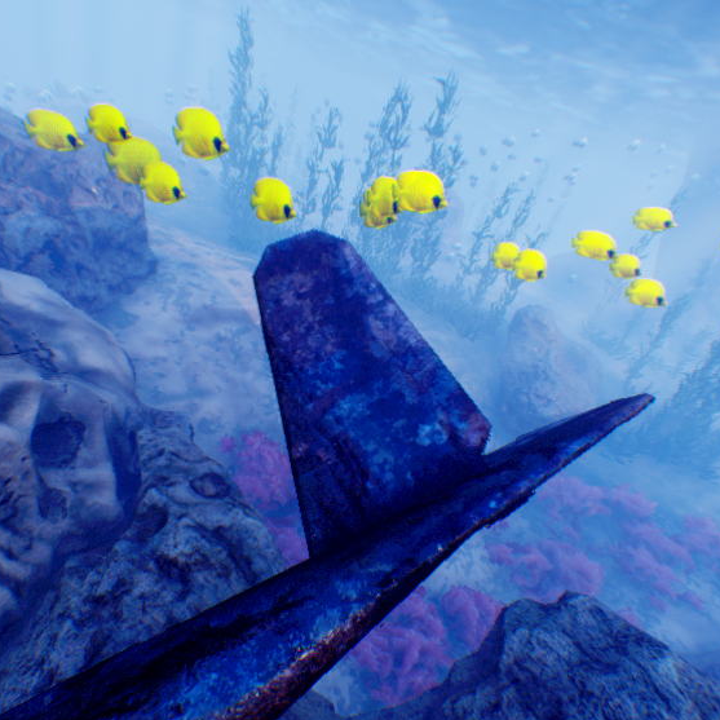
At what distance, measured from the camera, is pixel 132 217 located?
988 cm

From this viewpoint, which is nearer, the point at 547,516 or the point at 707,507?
the point at 547,516

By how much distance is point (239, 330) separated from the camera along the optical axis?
1081 cm

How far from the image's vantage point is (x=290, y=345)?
3.29 m

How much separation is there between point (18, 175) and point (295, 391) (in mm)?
9982

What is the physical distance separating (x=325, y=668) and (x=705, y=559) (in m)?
14.1

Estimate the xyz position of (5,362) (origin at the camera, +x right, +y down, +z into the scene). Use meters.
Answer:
(-3.69, 0.03, 4.11)

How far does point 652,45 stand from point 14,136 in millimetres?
25220

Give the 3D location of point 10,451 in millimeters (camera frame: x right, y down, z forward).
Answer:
(-3297, 867, 3711)

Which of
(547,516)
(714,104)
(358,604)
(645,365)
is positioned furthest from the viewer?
(714,104)

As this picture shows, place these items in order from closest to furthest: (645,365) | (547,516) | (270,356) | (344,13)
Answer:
1. (270,356)
2. (547,516)
3. (645,365)
4. (344,13)

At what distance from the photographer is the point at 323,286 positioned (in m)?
3.53

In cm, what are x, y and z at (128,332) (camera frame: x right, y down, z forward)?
(-517, -60, 897)

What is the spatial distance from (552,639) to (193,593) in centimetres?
350

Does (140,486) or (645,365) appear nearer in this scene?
(140,486)

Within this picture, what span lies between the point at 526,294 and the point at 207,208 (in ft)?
68.3

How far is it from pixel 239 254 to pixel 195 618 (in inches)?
586

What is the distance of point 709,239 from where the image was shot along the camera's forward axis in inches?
1081

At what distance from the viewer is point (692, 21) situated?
16738 mm

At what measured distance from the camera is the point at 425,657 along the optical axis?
23.5ft

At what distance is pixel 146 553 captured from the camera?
355 centimetres

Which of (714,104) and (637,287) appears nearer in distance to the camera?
(637,287)

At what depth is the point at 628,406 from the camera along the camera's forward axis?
10.2ft
